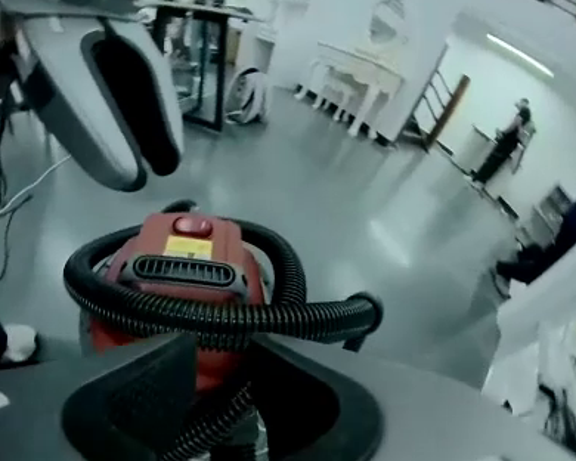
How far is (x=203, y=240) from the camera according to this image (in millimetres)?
295

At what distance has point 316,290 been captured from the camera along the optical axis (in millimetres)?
853

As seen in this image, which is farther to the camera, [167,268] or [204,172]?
[204,172]

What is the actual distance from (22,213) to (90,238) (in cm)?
36.8

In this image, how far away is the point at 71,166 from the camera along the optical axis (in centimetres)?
73.9

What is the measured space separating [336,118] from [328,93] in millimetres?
350

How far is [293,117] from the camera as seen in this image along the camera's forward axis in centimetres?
212.7

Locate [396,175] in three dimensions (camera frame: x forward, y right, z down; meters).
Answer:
(2.042, 1.012, -0.491)

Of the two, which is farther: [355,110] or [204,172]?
[355,110]

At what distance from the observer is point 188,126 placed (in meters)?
1.36

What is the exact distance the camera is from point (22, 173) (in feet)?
1.91

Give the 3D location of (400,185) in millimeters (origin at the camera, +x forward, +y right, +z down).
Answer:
(1906, 978, -371)

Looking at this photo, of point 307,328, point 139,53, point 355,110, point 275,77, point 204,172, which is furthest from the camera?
point 275,77

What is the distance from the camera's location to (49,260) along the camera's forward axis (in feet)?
1.55

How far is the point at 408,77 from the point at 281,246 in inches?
106.25

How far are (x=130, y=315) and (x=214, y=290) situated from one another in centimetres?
8.6

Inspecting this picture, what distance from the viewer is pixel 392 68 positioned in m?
2.13

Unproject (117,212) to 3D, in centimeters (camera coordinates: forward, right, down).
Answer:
(72.1, -67.5, -7.2)

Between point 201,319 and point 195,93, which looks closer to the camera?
point 201,319

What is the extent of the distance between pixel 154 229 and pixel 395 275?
109.2 cm

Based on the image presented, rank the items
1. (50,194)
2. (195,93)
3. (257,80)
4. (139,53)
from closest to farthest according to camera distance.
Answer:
(139,53) → (50,194) → (257,80) → (195,93)

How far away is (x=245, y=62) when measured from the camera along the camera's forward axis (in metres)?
3.11

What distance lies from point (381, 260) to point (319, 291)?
0.44 m
